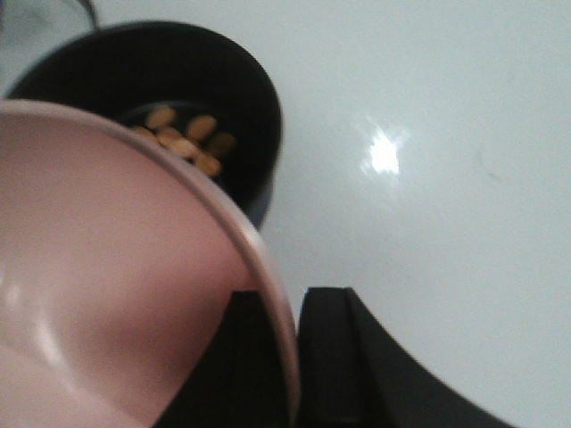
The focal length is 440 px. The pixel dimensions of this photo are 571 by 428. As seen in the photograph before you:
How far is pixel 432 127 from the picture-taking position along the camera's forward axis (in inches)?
13.77

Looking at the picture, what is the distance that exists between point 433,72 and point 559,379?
243 mm

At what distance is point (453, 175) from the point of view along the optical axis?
33.6 centimetres

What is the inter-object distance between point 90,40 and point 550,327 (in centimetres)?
35.3

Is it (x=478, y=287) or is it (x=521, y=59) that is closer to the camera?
(x=478, y=287)

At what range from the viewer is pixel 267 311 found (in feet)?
0.325

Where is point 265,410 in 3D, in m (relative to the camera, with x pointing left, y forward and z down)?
(0.003, 0.072, 0.034)

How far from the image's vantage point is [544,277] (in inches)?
12.09

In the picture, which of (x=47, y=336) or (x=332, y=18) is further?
(x=332, y=18)

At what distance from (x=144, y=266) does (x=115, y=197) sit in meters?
0.027

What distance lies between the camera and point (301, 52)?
37.5cm

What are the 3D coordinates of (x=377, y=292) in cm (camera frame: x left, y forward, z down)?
(-6.5, 30.3, 6.1)

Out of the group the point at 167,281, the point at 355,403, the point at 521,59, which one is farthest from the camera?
the point at 521,59

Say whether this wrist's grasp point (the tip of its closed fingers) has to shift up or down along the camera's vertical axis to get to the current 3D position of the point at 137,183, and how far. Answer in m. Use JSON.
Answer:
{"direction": "up", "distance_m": 0.038}

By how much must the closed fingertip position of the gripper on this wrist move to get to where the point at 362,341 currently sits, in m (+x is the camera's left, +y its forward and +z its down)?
(-0.013, -0.029, -0.005)

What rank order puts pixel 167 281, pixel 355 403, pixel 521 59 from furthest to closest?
1. pixel 521 59
2. pixel 167 281
3. pixel 355 403

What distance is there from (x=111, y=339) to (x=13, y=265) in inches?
1.58

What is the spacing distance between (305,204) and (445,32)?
201 millimetres

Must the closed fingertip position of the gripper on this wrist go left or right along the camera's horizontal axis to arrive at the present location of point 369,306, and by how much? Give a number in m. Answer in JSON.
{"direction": "right", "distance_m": 0.056}

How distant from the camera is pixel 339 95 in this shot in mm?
360

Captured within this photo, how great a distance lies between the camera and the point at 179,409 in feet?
0.232

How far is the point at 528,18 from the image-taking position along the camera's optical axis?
1.275ft

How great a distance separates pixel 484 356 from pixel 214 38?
0.871ft

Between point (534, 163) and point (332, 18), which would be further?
point (332, 18)

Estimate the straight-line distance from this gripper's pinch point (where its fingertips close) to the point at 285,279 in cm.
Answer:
19.2

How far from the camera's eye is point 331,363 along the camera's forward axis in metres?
0.084

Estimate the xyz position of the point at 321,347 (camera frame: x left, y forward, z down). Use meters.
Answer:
(-0.008, 0.088, 0.029)
